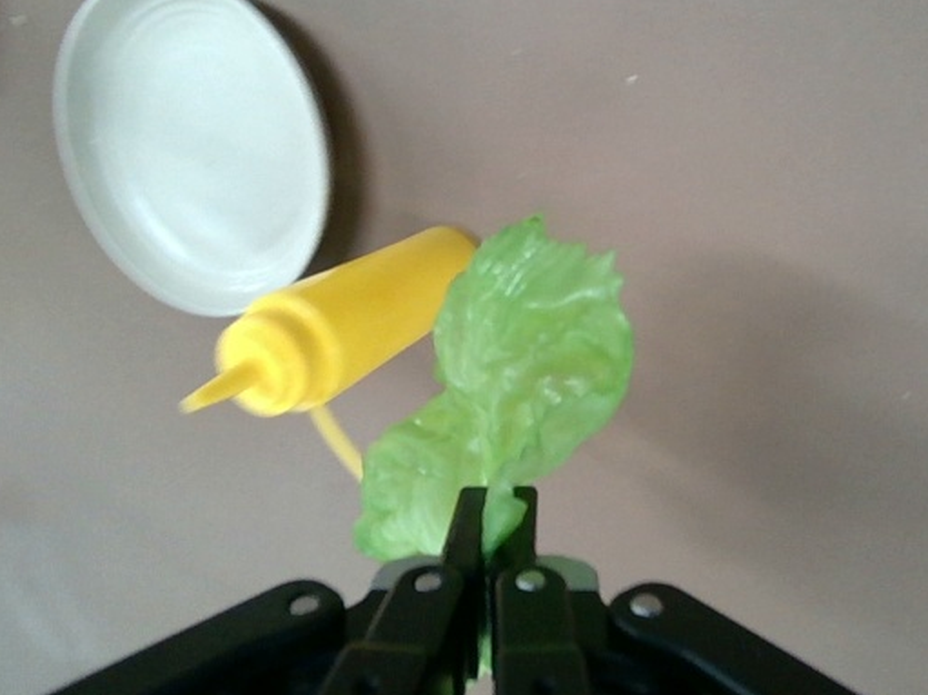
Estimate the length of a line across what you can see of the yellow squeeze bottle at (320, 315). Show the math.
Real size ≈ 4.6 cm
Opposite edges: (294, 285), (369, 371)
Apparent size = √((369 − 294)² + (371 − 285)²) = 114 px
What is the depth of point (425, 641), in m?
0.100
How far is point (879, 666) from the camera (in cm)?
36.6
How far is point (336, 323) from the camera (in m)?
0.266
